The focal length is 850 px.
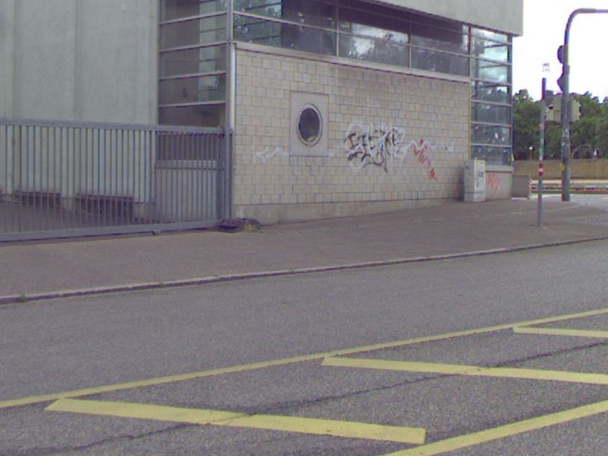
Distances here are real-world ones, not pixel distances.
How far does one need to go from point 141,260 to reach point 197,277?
55.7 inches

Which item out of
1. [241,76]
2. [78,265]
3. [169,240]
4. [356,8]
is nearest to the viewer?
[78,265]

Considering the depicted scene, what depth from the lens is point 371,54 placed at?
2094 cm

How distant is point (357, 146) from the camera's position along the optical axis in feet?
68.3

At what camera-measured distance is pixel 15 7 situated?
2235 cm

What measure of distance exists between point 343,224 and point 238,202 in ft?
7.93

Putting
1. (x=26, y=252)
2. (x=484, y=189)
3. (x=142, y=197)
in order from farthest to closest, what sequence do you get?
(x=484, y=189) → (x=142, y=197) → (x=26, y=252)

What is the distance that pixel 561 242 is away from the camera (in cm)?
1422

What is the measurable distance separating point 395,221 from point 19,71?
11551 mm

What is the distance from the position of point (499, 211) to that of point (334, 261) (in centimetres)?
795

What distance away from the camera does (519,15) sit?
80.0 ft

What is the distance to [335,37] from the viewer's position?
791 inches

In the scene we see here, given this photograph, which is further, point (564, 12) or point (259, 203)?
point (564, 12)

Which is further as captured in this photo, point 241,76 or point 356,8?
point 356,8

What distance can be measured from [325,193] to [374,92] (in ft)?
9.88

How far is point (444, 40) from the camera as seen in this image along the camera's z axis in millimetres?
23877

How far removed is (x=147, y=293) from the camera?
9253 mm

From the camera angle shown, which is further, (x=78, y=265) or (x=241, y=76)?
(x=241, y=76)

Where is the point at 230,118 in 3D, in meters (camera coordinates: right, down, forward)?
(-1.55, -2.19, 17.50)

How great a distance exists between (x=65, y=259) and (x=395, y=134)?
12257 millimetres

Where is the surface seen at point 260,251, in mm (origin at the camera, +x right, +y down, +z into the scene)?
(-675, 334, 12798)

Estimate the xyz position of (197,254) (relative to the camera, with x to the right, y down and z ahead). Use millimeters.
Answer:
(-1551, 364, 12272)

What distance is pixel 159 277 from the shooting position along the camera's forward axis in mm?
10439
